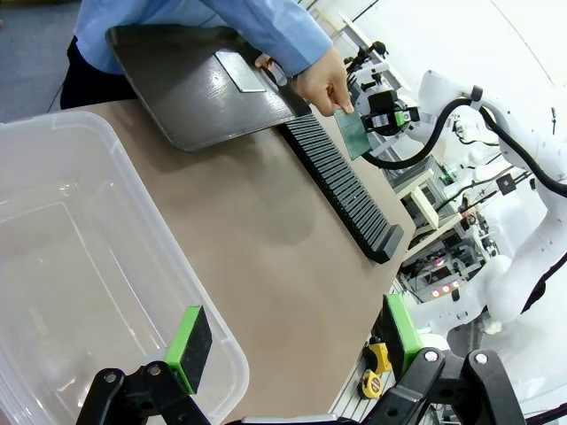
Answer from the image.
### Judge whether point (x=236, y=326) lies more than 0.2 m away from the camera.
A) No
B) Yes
B) Yes

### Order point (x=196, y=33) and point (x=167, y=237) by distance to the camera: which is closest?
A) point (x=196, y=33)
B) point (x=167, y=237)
B) point (x=167, y=237)

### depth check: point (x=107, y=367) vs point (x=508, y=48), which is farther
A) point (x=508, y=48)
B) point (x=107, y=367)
A) point (x=508, y=48)

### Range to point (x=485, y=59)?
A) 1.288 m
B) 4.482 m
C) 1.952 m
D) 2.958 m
D) 2.958 m

